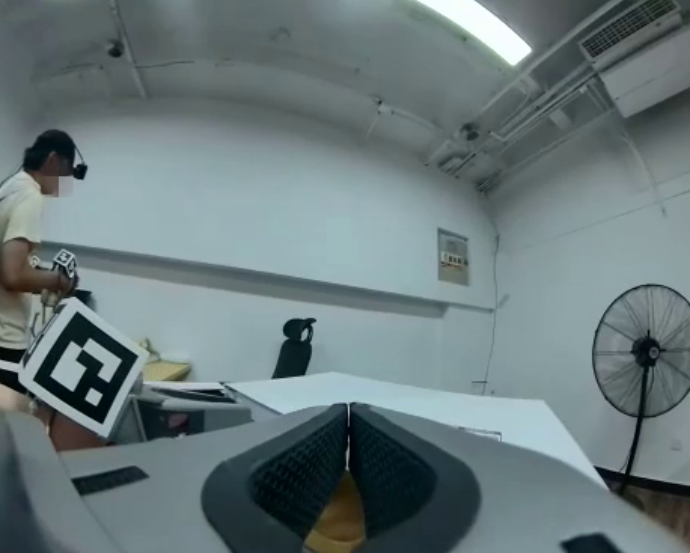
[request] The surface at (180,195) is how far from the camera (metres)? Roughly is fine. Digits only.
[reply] 1.51
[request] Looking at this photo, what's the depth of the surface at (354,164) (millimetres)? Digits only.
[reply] 2039
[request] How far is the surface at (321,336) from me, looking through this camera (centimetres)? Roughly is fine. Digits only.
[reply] 179
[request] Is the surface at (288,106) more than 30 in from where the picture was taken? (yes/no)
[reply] Yes
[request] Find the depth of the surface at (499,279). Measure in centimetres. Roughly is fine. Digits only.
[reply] 233
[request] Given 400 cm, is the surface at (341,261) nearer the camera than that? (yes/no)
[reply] Yes
